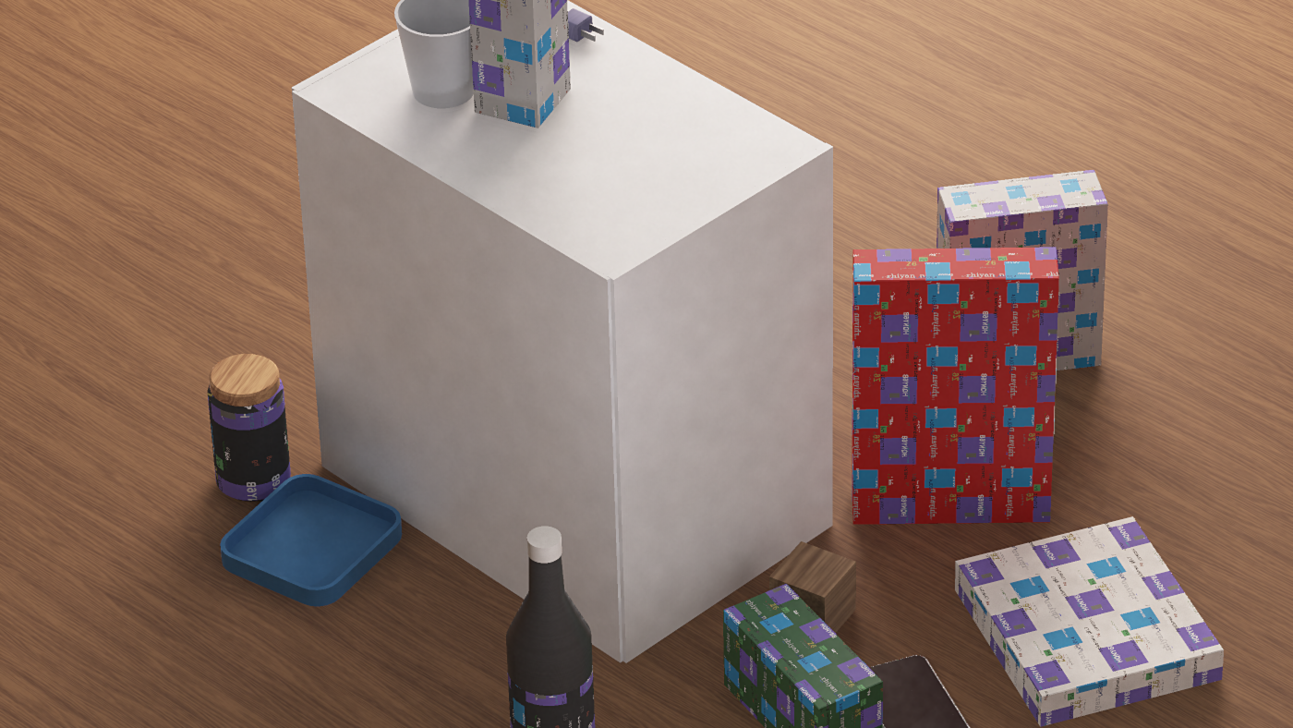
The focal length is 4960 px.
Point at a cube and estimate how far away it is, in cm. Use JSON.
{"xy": [820, 582], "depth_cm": 463.9}
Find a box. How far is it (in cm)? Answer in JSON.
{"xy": [953, 384], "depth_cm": 469.0}
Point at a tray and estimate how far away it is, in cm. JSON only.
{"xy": [311, 539], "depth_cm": 479.3}
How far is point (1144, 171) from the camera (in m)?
5.25
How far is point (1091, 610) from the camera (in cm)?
463.3
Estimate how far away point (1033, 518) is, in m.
4.79
